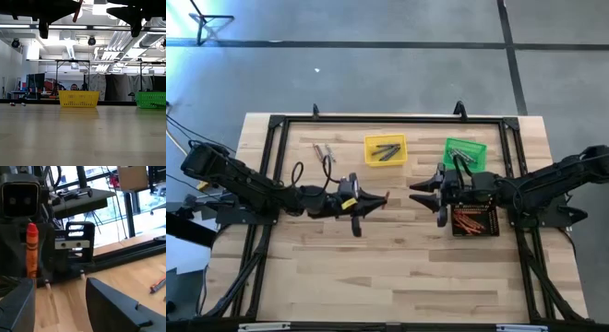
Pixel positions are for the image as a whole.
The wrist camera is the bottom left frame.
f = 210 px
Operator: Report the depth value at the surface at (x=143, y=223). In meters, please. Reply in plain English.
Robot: It's roughly 3.56 m from the lens.
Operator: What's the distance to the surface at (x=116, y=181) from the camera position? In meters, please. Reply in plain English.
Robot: Roughly 2.39 m from the viewpoint.
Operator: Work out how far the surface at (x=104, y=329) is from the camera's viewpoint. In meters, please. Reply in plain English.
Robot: Somewhere near 0.08 m.
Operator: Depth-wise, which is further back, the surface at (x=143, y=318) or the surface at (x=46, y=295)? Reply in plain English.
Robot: The surface at (x=46, y=295) is further.
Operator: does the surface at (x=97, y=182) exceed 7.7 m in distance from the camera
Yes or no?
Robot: No
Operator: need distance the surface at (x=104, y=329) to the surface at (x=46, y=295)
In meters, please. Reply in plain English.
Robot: ~0.51 m
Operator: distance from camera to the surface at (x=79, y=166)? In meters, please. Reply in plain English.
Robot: About 1.45 m.
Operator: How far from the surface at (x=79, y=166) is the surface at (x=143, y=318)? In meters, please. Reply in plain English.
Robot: They're about 1.50 m apart.
